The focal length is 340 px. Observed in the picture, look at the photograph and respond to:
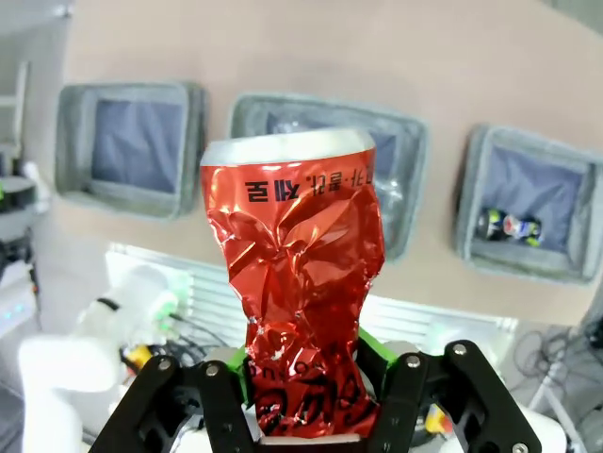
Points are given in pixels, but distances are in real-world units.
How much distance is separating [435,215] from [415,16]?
335mm

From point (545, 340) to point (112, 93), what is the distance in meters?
2.146

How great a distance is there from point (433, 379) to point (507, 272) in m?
0.462

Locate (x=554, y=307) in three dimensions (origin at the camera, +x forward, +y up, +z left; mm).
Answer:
(562, -149, -527)

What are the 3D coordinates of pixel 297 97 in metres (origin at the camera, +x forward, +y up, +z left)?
(0.447, 0.187, 0.002)

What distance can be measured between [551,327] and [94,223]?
2083mm

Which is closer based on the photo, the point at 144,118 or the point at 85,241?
the point at 144,118

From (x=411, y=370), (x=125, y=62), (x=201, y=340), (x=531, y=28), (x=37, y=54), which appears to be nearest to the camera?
(x=411, y=370)

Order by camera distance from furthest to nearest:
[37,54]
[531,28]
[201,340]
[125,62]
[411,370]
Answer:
1. [37,54]
2. [201,340]
3. [125,62]
4. [531,28]
5. [411,370]

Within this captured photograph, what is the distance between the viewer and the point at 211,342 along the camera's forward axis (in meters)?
0.828

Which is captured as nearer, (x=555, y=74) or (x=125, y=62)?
(x=555, y=74)

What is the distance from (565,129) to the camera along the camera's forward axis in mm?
466

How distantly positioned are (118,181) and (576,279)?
86.6 centimetres

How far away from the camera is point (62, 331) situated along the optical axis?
1942 mm

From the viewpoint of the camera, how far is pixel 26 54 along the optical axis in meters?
1.423

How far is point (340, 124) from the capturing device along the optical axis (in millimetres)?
518

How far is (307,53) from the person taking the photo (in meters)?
0.501

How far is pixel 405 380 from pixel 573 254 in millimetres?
630

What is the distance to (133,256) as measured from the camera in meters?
0.803

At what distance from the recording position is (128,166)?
589 millimetres

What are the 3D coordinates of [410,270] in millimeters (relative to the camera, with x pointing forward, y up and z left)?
(580, -62, -195)

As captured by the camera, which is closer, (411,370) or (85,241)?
(411,370)

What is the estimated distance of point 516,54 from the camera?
1.466 ft
